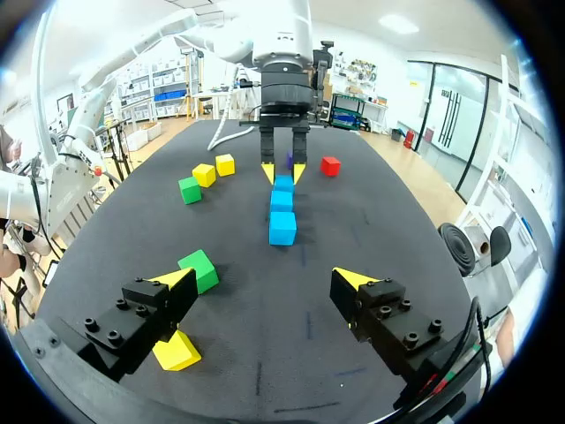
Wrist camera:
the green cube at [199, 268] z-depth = 16 cm.
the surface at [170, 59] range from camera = 292 cm.
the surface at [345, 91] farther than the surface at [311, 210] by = 336 cm.
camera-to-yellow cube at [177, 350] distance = 10 cm.
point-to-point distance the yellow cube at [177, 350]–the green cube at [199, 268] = 8 cm.
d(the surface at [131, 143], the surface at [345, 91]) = 461 cm.
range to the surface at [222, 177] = 35 cm.
